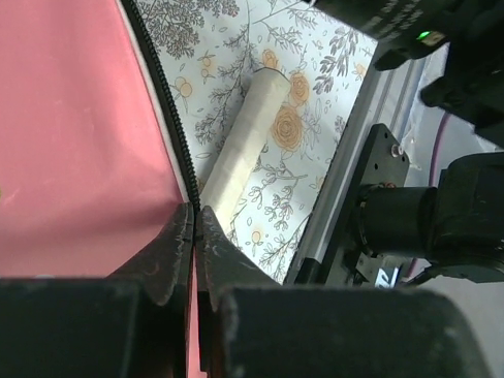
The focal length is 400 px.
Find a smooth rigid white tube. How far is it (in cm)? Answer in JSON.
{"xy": [270, 89], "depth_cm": 29.5}
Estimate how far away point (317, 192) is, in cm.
35.8
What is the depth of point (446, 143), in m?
0.517
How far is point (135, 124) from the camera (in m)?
0.148
